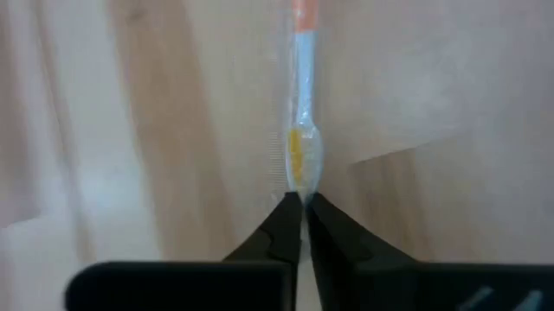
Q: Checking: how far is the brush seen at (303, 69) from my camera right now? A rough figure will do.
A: 4 in
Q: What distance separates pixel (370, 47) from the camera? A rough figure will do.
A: 4 in
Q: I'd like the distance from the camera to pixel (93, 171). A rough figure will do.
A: 5 in
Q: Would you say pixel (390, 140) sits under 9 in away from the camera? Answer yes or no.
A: Yes
